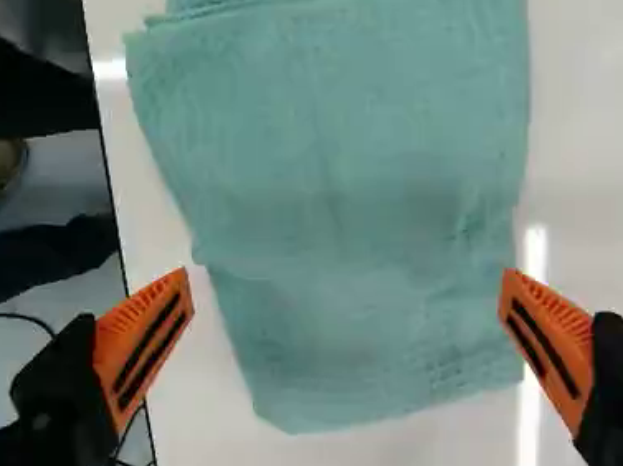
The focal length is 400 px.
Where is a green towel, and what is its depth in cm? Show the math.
Location: (332, 91)
Opposite edges: (169, 185), (519, 185)
Apparent size = 519 − 169 = 350 px
Physical size ≈ 17.6 cm
Distance = focal length × physical size / apparent size = 400 × 17.6 / 350 = 20.1 cm
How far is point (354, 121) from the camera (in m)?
0.189
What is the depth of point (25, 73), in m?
0.525
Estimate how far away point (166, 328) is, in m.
0.160
